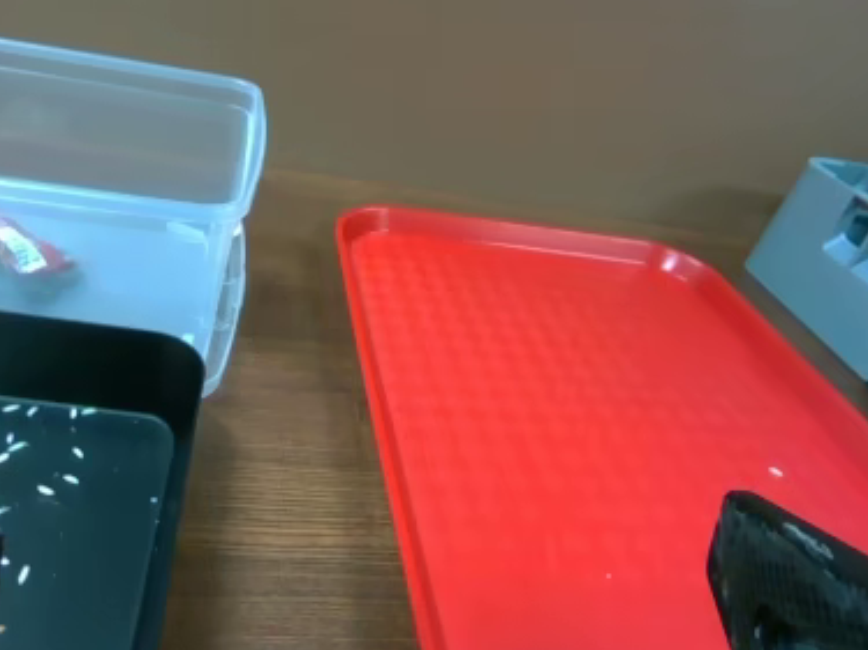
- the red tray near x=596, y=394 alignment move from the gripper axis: Right by 13.7 centimetres / down by 17.9 centimetres
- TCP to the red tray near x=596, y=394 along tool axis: 27.8 centimetres
